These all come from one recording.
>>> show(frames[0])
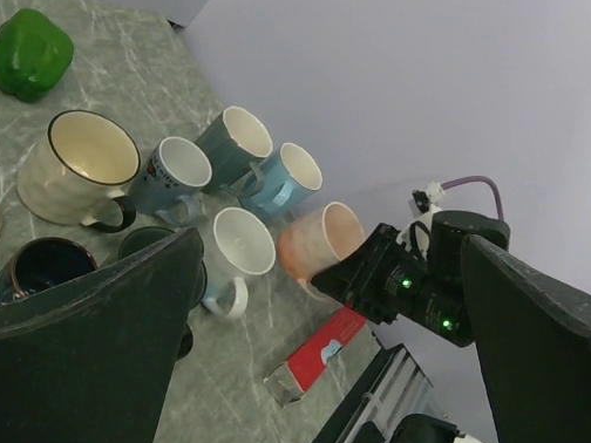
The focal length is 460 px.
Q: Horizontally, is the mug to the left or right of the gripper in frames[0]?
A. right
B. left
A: B. left
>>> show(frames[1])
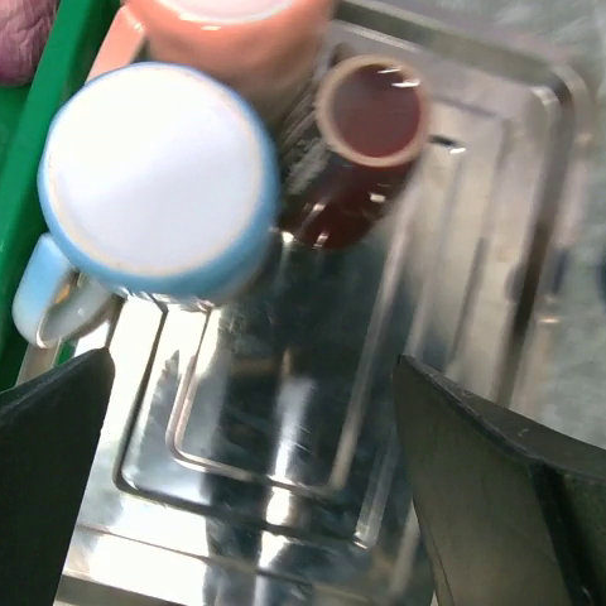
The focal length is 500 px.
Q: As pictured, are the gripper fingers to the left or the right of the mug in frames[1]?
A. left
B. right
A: B. right
